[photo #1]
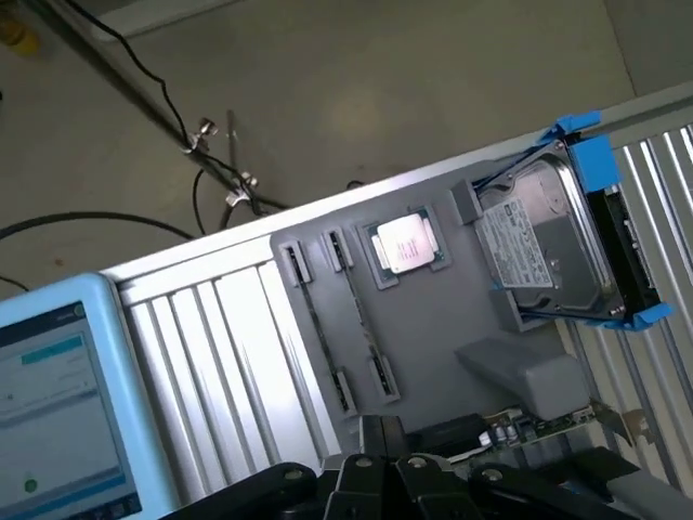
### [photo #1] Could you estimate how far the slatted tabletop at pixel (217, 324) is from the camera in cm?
36.3

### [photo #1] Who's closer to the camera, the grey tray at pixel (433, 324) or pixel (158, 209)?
grey tray at pixel (433, 324)

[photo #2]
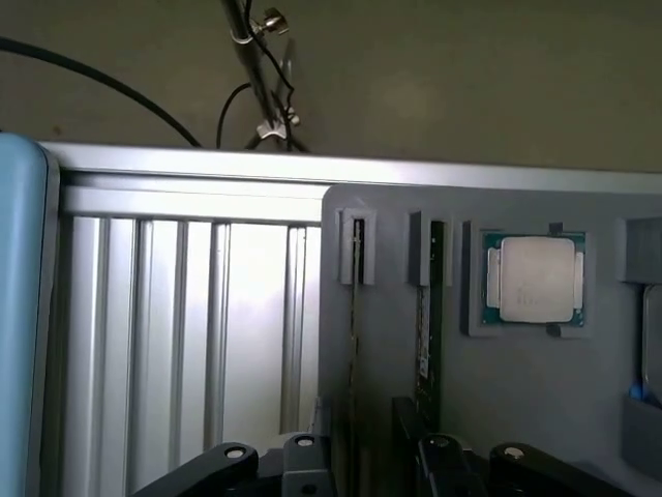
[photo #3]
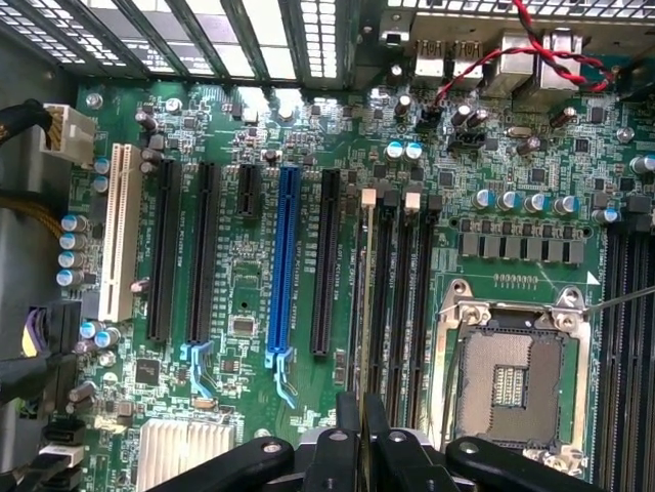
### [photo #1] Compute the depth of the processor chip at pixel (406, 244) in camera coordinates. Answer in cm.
34.7

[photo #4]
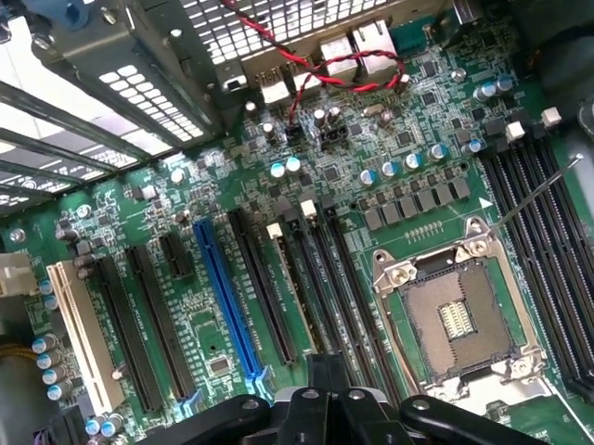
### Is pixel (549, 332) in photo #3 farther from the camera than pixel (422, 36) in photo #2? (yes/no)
no

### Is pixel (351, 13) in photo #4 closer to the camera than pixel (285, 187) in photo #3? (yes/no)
yes

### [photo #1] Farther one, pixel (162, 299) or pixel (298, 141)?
pixel (298, 141)

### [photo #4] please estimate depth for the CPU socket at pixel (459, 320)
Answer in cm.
20.5

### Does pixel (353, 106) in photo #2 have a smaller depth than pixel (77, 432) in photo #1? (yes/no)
no

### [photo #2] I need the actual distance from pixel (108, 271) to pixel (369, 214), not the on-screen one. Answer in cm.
14.0

